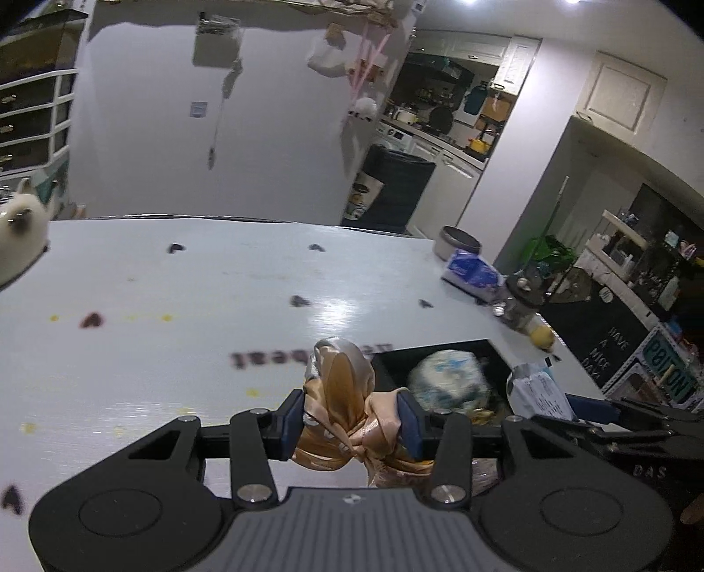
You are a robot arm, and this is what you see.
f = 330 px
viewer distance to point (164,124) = 82.8 cm
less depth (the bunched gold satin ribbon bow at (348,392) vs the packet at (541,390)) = The bunched gold satin ribbon bow
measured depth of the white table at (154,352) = 32.1 cm
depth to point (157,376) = 30.1 cm
